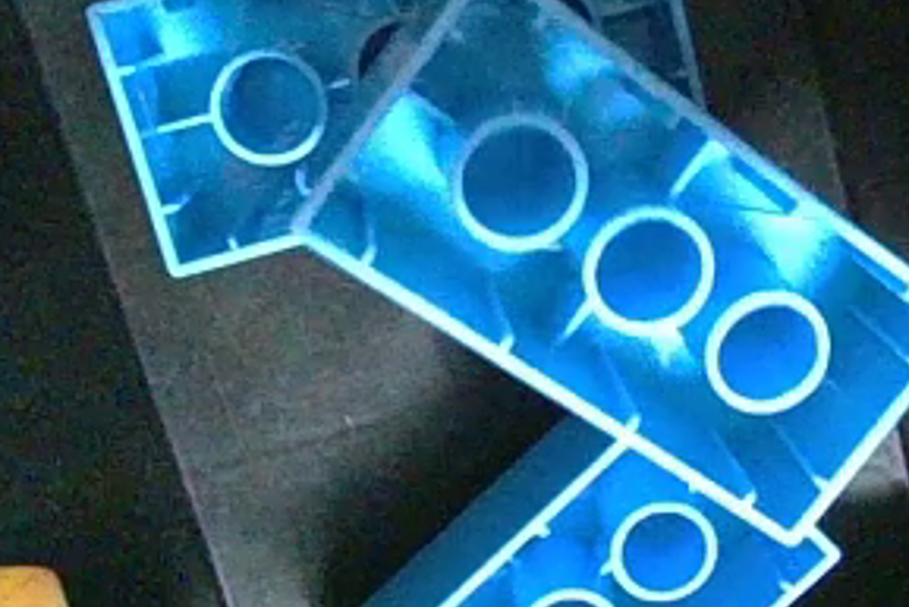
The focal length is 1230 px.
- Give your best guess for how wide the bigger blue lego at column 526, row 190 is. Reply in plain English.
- Somewhere near 0.032 meters.
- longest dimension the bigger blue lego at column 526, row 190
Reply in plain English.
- About 0.062 meters, I think.
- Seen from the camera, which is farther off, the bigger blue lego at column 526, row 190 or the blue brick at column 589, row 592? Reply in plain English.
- It's the blue brick.
